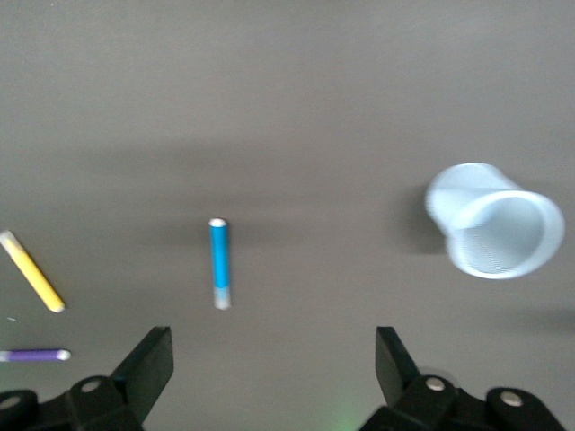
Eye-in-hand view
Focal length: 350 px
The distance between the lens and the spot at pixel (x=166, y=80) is 368mm.
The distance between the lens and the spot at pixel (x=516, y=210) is 356mm.
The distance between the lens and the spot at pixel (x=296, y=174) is 401mm.
